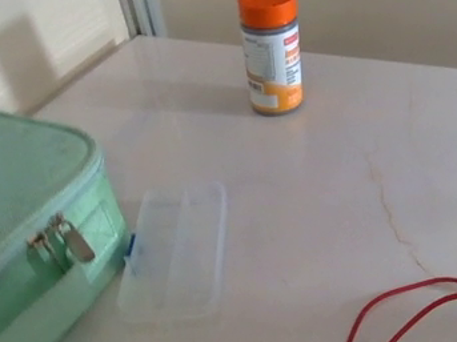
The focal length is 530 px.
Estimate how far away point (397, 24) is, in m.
0.61
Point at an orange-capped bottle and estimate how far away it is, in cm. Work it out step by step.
Pixel: (267, 7)
Opposite edges: (244, 52), (299, 48)
Apparent span = sqrt((299 - 244)**2 + (52 - 48)**2) = 55 px
Actual span ~ 5.0 cm
Distance = focal length * actual span / apparent span = 530 * 5.0 / 55 = 48.2 cm
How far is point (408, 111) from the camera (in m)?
0.50
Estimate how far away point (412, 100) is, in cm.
51.7
